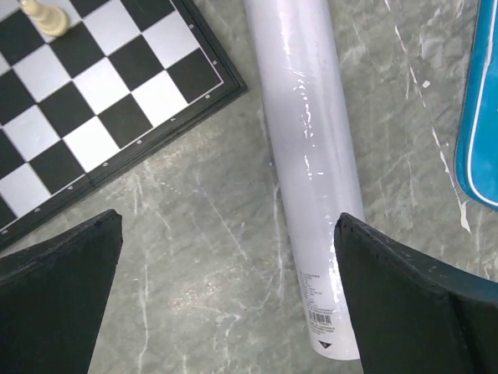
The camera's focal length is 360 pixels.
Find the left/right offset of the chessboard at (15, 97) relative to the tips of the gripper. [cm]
Taken left-right from the claw, the chessboard at (15, 97) is located 19cm left.
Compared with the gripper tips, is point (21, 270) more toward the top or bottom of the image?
Point (21, 270) is closer to the bottom edge than the gripper tips.
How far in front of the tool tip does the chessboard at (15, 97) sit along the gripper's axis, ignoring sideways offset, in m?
The chessboard at (15, 97) lies ahead of the gripper tips, along the gripper axis, by 0.16m.
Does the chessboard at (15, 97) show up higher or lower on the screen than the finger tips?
The chessboard at (15, 97) is higher in the photo.
